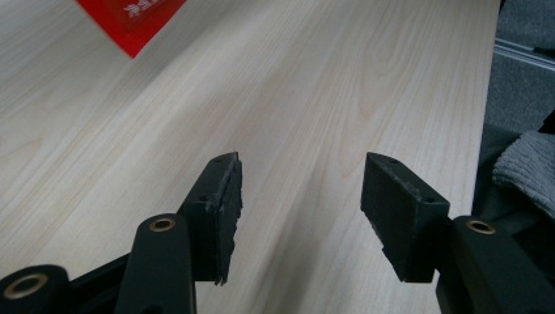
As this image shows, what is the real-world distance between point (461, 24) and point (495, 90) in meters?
1.036

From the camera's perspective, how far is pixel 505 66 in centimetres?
106.9

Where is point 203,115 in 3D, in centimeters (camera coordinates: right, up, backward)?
(-4.6, 2.6, -17.5)

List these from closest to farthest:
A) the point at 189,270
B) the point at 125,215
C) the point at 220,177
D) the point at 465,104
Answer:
the point at 189,270, the point at 220,177, the point at 125,215, the point at 465,104

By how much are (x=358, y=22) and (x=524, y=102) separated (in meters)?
1.134

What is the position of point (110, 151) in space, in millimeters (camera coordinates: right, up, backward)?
(-96, 4, -163)

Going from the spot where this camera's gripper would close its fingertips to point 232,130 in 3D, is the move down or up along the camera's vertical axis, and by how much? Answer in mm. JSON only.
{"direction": "up", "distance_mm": 24}

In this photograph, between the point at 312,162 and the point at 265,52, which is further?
the point at 265,52

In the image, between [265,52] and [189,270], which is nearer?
[189,270]

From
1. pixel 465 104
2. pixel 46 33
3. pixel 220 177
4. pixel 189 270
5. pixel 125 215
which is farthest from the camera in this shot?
pixel 46 33

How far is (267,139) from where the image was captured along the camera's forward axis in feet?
0.552

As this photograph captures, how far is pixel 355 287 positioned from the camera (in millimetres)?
133

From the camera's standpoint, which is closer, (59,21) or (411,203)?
(411,203)

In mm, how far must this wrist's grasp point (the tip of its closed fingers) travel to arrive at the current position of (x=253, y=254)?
52

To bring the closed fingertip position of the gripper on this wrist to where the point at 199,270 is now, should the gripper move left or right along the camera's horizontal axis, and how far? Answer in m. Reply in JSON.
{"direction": "left", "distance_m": 0.030}

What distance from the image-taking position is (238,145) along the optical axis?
0.545 feet

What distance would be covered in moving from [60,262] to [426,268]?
6.19 inches

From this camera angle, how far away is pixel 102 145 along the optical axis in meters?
0.164

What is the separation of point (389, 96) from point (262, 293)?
0.141 meters

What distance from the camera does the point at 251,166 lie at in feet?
0.526

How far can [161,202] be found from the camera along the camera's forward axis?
0.492 ft

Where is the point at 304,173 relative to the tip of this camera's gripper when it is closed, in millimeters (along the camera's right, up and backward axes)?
(5, -2, -45)

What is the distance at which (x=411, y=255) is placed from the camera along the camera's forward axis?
7.4 centimetres

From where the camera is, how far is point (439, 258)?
73 millimetres

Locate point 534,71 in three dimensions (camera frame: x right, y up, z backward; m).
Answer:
(0.969, 0.324, -1.064)

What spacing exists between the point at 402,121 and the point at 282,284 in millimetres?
120

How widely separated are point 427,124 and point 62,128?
222mm
